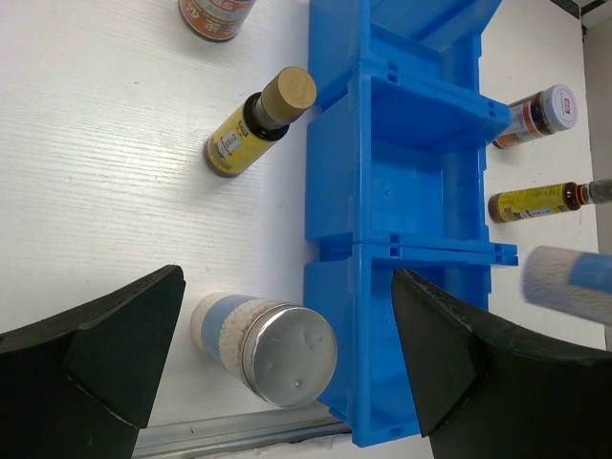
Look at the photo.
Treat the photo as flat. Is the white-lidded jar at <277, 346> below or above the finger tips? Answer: Below.
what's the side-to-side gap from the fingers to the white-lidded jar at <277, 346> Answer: 0.6 centimeters to the left.
